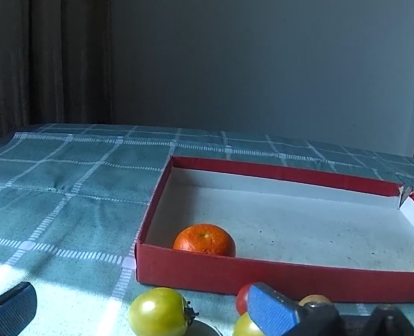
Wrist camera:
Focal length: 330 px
Q: What is the direct line distance between the orange at [204, 239] and the red box at [305, 278]?
A: Around 7.5 centimetres.
Q: What depth would a depth sensor at the camera report for the green tomato at [160, 315]?
A: Around 15.8 centimetres.
Q: Please report the distance between the lens and the red box at [305, 278].
A: Around 20.4 centimetres.
Q: Need depth of the orange at [204, 239] from the camera.
A: Around 22.0 centimetres.
Q: closest to cam between the spot at [362, 0] and the spot at [145, 3]?
A: The spot at [362, 0].
Q: Not the pixel distance, the real one: how far is the green tomato at [160, 315] from the spot at [177, 142]?
A: Around 39.8 centimetres.
